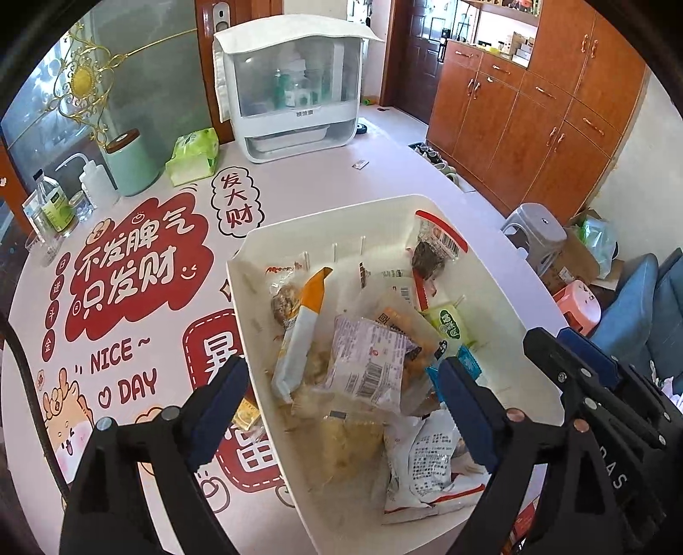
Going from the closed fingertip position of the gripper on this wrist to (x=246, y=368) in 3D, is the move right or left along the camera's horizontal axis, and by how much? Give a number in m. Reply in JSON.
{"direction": "left", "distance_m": 0.042}

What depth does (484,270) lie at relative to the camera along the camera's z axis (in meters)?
0.240

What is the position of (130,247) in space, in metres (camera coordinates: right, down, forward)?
(-0.366, -0.073, 0.349)

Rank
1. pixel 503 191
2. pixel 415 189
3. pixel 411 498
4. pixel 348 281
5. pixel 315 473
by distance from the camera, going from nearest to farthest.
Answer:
pixel 411 498
pixel 315 473
pixel 348 281
pixel 415 189
pixel 503 191

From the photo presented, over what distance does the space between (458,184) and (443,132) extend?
1.560ft

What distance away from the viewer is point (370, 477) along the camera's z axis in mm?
196

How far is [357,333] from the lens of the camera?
0.202 metres

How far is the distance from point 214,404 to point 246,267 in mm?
218

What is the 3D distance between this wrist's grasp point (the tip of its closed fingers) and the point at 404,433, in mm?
118

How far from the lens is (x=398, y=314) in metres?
0.250

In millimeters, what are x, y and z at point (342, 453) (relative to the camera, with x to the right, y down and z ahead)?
(2, 136, 187)

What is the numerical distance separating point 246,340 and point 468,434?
17.4 cm

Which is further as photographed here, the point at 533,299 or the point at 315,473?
the point at 533,299

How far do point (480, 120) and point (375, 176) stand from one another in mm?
1577

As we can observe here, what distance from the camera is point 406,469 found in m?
0.154

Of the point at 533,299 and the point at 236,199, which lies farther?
the point at 236,199

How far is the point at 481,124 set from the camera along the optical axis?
1349mm

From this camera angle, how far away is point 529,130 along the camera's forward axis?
1045 millimetres

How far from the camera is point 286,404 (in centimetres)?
21.5

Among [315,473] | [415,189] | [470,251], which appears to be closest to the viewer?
[315,473]

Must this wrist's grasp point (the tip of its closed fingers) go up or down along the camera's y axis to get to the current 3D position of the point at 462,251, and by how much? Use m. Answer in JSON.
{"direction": "up", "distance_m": 0.076}

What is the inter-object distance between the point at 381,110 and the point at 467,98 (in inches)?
56.06

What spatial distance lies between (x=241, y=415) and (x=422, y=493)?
17.5cm

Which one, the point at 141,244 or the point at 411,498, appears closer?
the point at 411,498

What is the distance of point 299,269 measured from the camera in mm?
308

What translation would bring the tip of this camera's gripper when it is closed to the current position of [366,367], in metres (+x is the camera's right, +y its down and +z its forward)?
(0.019, 0.019, 0.045)

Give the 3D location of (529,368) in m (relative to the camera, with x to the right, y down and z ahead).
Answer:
(0.187, 0.078, 0.201)
